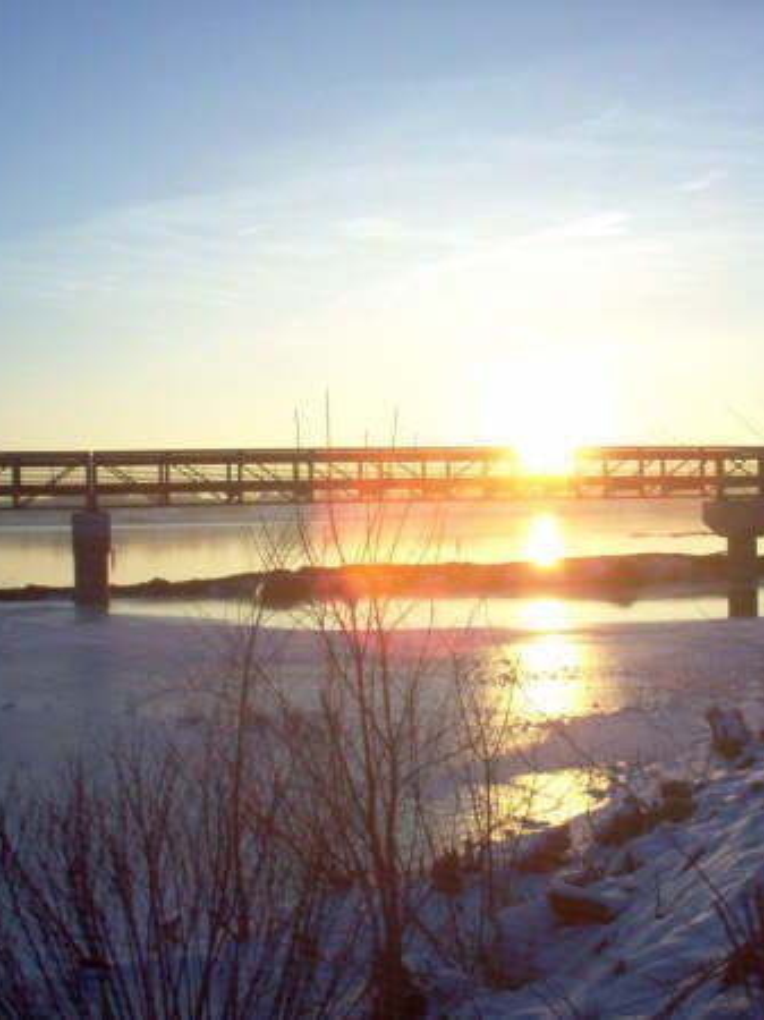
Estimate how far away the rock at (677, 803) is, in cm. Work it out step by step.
Endpoints: (677, 780), (677, 822)
Physical size ≈ 29.8 cm
Apparent size = 822 - 780 = 42 px
Focal length ≈ 1150 px
Depth = focal length × physical size / apparent size = 1150 × 29.8 / 42 = 816.0 cm
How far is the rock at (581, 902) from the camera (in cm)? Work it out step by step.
Endpoints: (546, 898), (616, 911)
Physical size ≈ 38.6 cm
Apparent size = √((616 - 546)² + (911 - 898)²) = 71 px
Depth = focal length × physical size / apparent size = 1150 × 38.6 / 71 = 625.2 cm
